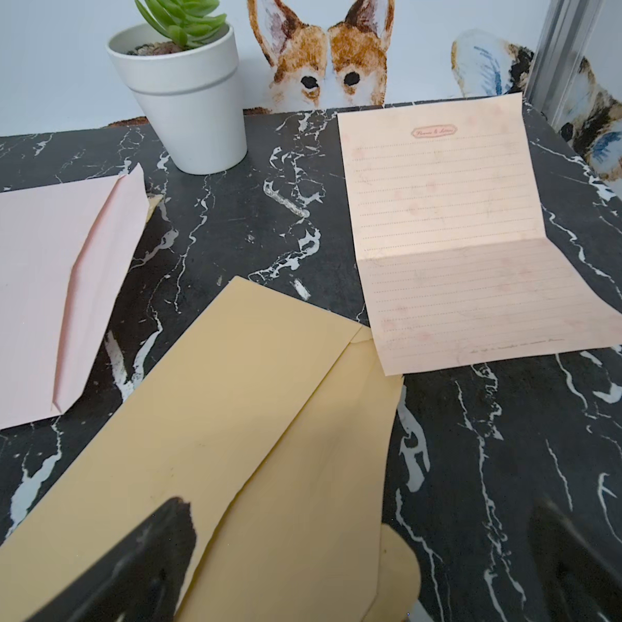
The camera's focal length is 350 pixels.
What two moves in the plane perpendicular to the gripper's axis would put the TCP in line with the sheet at pixel (475, 292)? Use mm. Number only. Positive means right and down. [+70, -1]
Project the fingertip-to-tan kraft-paper envelope at pixel (198, 426) vector onto the approach axis: how long is it? Use mm. Number only. 69
What side-to-side motion aligns the claw with the tan kraft-paper envelope at pixel (198, 426)? Use mm. Number only. Positive means right. -83
Depth to the sheet at pixel (475, 292), please. Use mm. Number only. 221
